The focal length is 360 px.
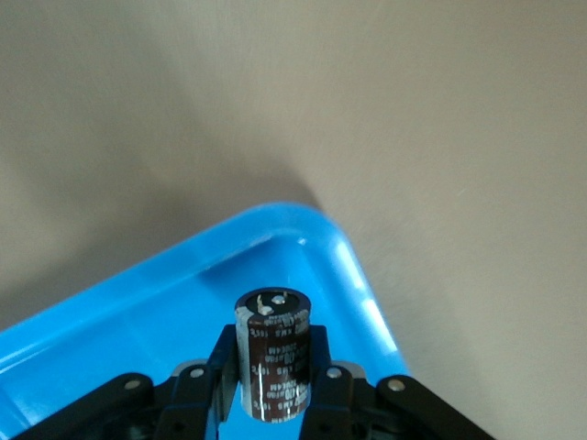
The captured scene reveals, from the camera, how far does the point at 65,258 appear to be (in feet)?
0.613

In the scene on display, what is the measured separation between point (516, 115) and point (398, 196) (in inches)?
2.97

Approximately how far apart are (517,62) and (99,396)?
230mm

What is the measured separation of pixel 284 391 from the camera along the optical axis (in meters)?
0.134

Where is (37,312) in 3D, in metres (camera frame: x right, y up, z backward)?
(-0.142, -0.048, -0.193)

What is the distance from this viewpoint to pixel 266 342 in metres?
0.127

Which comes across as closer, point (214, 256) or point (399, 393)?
point (399, 393)

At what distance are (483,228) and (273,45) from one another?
151mm

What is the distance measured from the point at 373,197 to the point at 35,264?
0.184m

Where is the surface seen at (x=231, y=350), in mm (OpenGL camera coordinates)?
(-25, -49, -138)

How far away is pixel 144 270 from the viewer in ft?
0.524

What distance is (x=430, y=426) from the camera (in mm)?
91

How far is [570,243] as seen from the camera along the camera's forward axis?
0.211 m

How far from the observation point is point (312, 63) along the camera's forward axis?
17.2 centimetres

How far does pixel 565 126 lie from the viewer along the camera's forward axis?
19.1 cm

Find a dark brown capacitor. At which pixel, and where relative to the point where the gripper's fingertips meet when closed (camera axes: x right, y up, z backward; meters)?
(271, 368), offset (0.001, 0.009, 0.034)

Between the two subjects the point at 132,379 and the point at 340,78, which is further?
the point at 340,78

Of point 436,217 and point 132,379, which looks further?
point 436,217
